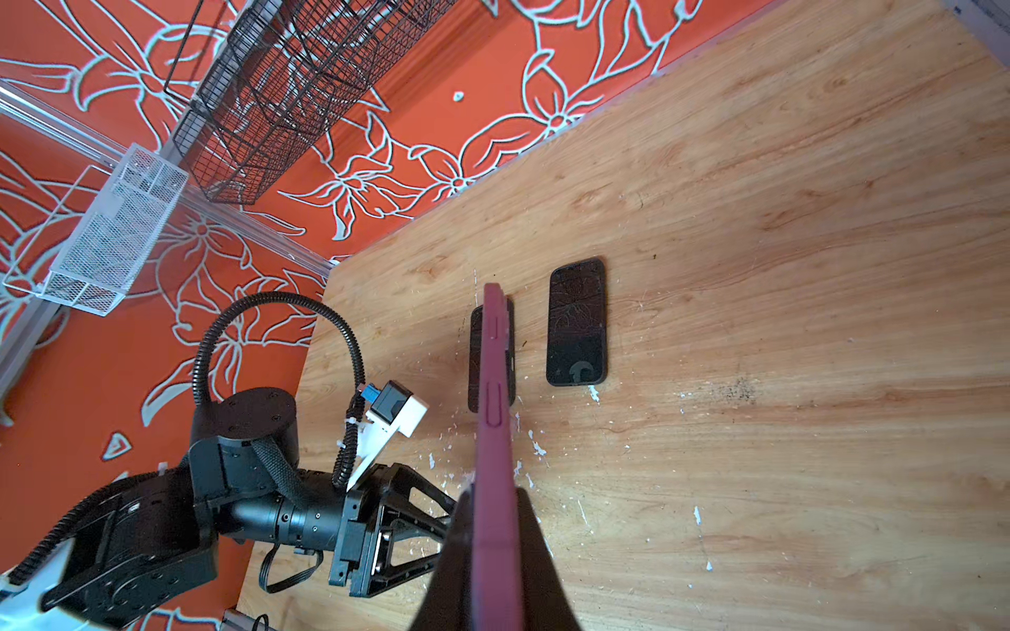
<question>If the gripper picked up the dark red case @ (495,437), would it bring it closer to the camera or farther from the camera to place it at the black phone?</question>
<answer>farther</answer>
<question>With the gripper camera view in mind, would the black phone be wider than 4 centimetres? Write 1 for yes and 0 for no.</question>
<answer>1</answer>
